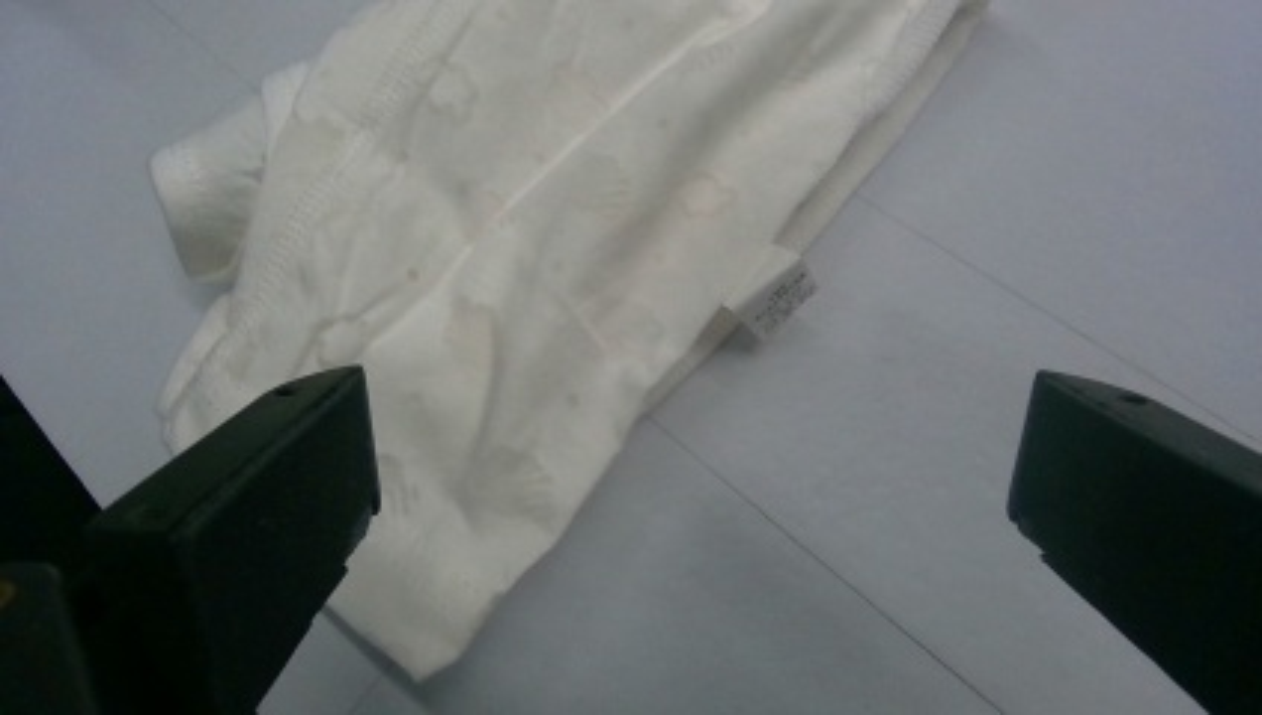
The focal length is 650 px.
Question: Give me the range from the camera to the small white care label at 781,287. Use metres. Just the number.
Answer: 0.156

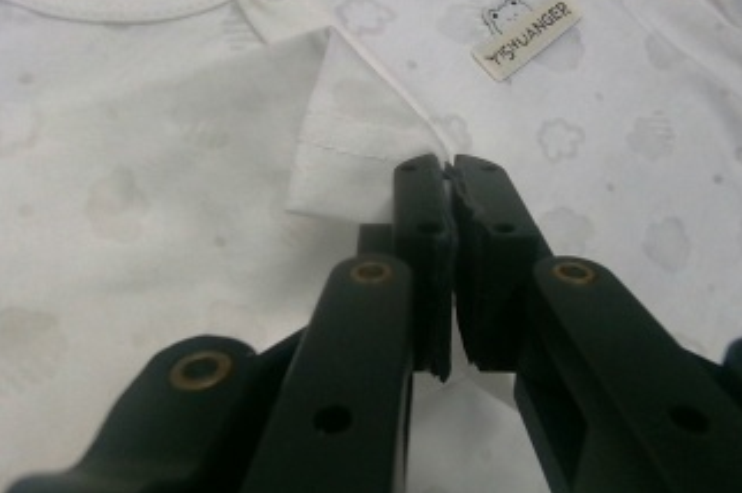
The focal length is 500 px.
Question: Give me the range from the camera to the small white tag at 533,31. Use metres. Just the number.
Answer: 0.159

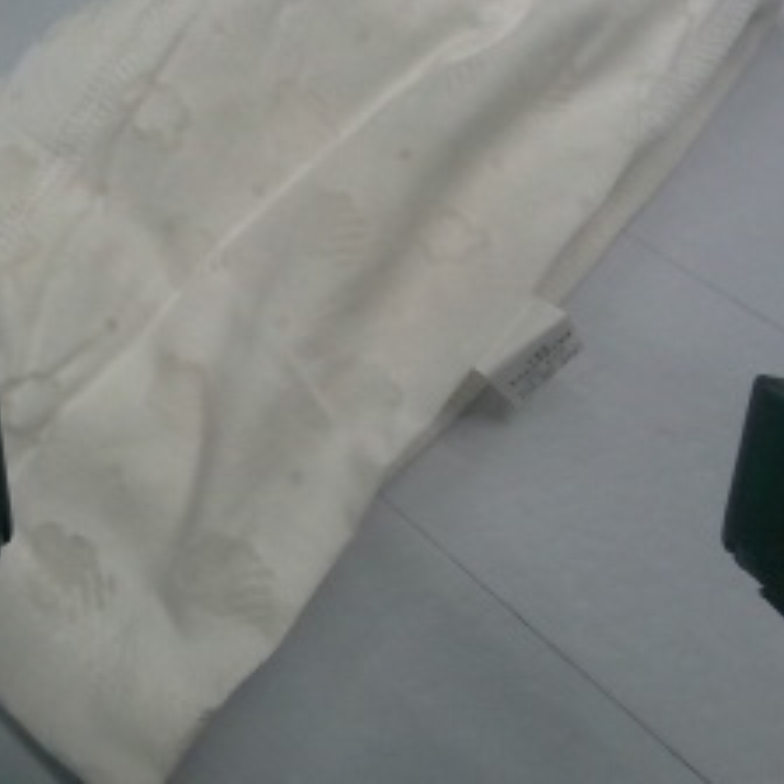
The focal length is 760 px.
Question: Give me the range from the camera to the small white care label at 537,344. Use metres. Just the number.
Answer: 0.155

